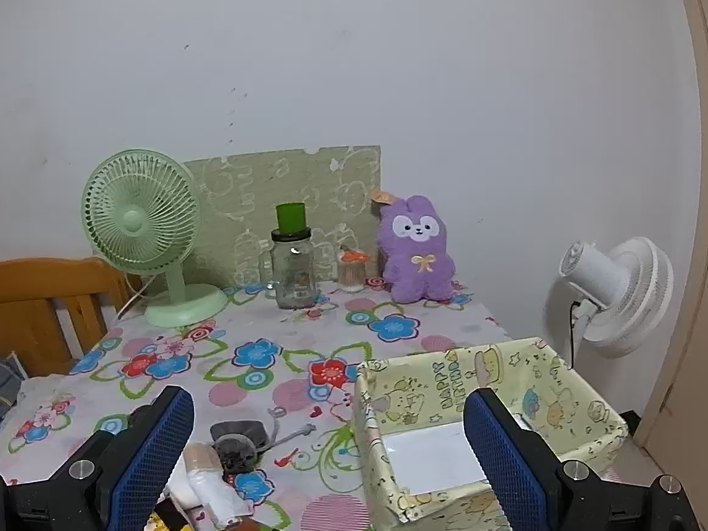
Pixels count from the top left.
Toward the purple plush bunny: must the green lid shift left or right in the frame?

right

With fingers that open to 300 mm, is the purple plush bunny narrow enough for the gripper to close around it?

yes

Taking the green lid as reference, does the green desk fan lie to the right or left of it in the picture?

left

